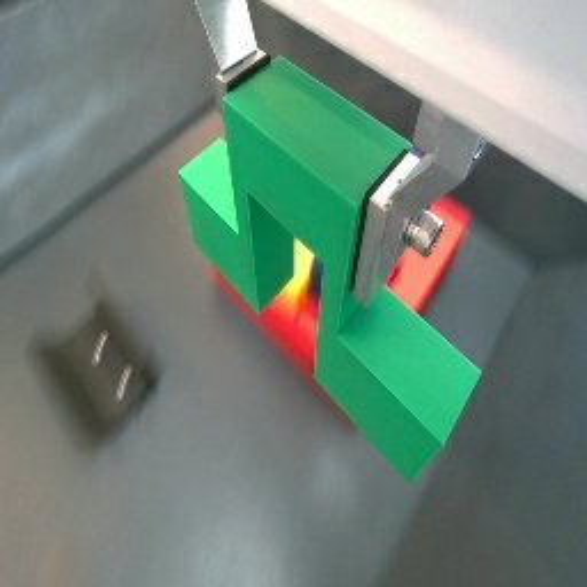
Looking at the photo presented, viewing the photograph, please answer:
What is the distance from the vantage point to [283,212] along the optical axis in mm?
136

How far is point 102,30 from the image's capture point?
1.768 feet

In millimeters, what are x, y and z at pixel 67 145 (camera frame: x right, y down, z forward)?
(-323, -163, 522)

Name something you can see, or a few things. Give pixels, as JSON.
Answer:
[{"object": "board", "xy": [429, 253]}]

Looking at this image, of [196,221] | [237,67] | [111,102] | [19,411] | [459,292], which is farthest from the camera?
[111,102]

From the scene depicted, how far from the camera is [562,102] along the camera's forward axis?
57 mm

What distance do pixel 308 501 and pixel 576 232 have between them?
0.383 m

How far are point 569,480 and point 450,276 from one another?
0.236 meters

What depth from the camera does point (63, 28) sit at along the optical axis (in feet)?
1.666

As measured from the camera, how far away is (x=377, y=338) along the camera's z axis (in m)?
0.148

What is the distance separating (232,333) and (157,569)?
0.654 ft

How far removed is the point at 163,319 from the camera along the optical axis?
0.452m

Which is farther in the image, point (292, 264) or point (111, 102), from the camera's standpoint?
point (111, 102)

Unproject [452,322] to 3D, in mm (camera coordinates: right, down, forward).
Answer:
(208, 27, 447)

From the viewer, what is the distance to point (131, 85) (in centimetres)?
56.7

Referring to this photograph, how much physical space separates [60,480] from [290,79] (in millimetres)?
392

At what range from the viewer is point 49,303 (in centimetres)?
46.3

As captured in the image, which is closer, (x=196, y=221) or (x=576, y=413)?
(x=196, y=221)
